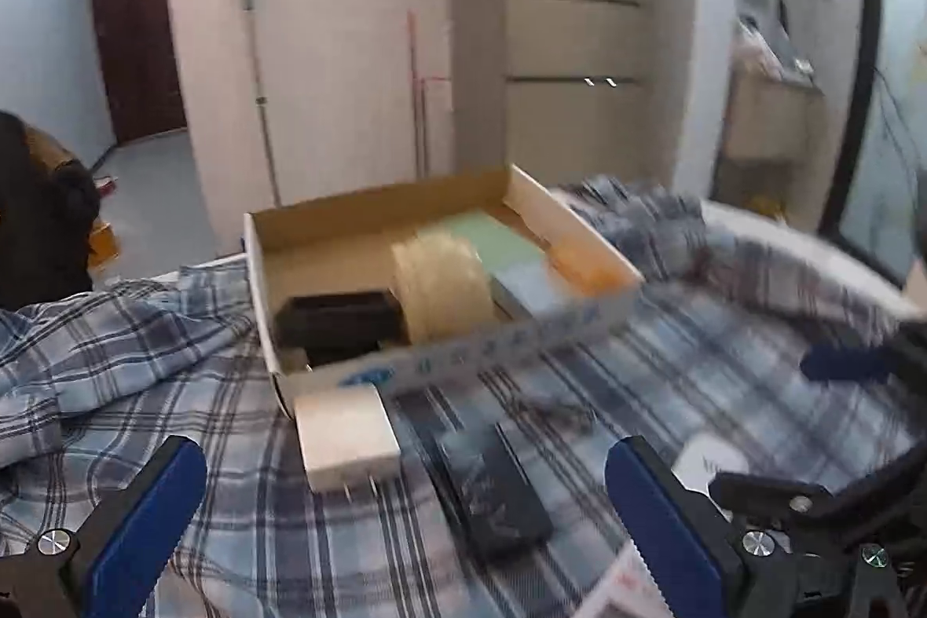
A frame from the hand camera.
The estimated distance from the plaid cloth near (266, 555) to the white charger near (345, 437) is seven centimetres.
From where the picture was taken, the plaid cloth is about nineteen centimetres away.
In the real scene, the tape roll near (443, 280) and the cardboard box near (329, 390) are separated by eight centimetres, point to point.
